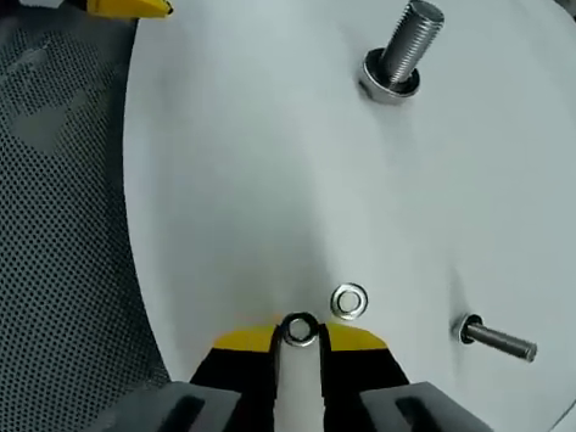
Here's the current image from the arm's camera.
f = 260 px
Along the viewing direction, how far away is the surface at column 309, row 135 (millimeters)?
137 mm.
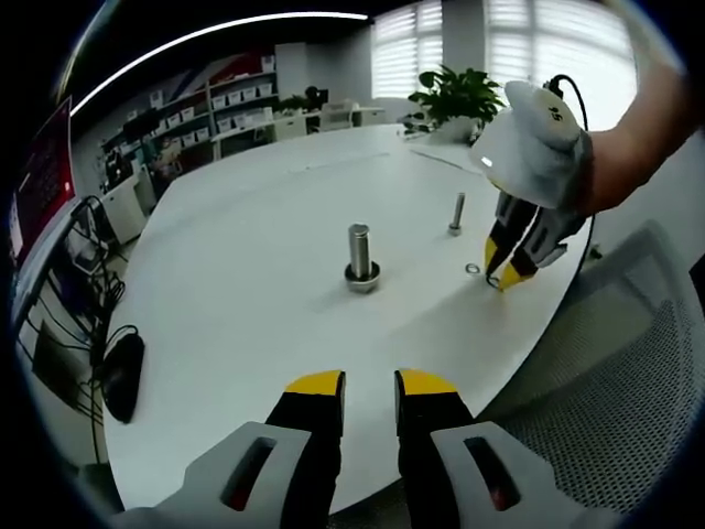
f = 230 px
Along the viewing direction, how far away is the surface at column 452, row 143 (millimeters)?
814 mm.
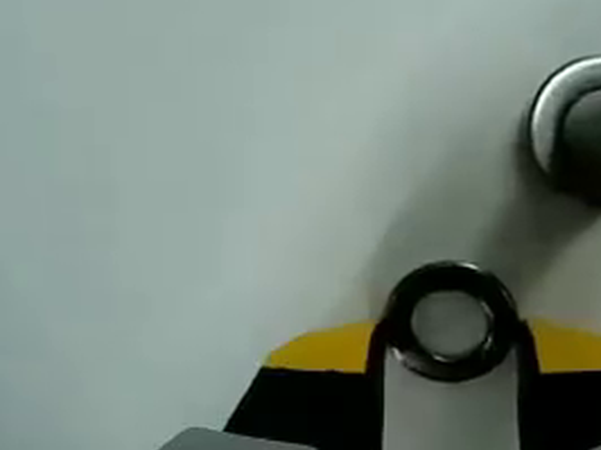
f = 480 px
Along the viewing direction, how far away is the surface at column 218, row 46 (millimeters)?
138 mm.
